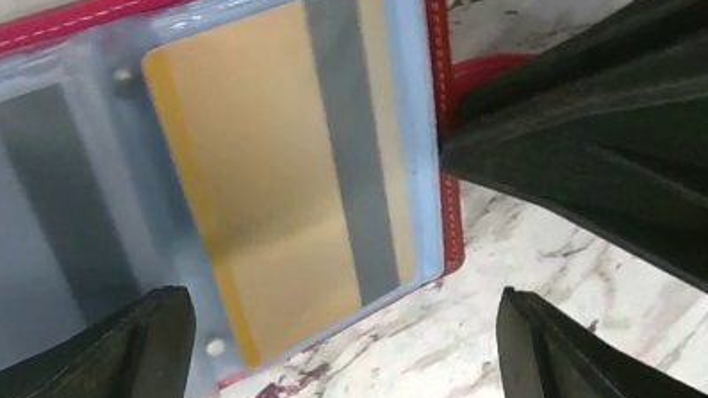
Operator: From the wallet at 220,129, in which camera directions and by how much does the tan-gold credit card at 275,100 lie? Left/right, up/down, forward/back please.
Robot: Right: 0.011 m, up: 0.007 m, forward: 0.005 m
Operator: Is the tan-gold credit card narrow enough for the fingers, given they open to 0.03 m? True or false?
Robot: False
